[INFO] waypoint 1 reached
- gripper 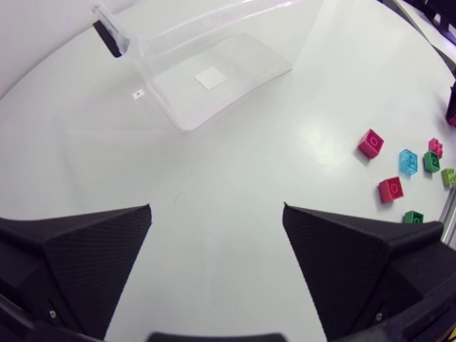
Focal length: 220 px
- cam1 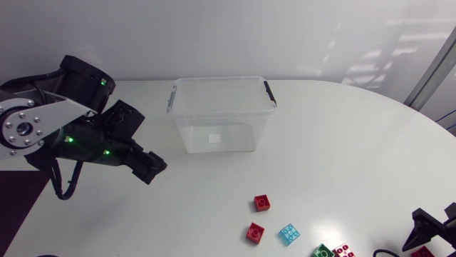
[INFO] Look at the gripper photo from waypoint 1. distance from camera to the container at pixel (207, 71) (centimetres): 33.3
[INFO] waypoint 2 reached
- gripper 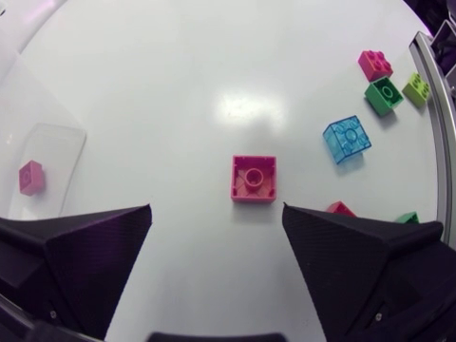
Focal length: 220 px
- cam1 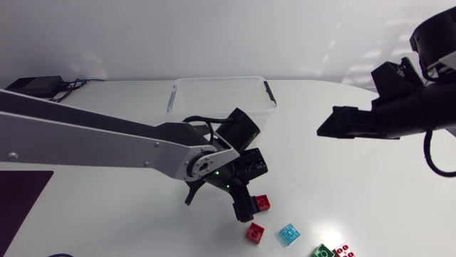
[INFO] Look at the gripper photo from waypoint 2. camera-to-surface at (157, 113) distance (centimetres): 19.8
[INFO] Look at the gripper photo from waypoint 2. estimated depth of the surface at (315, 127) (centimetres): 18.1
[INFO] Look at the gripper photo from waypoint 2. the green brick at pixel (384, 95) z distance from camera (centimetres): 16.3
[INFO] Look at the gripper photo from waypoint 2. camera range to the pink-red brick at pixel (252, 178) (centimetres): 15.9
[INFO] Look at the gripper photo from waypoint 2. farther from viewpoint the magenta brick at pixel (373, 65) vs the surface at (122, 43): surface at (122, 43)
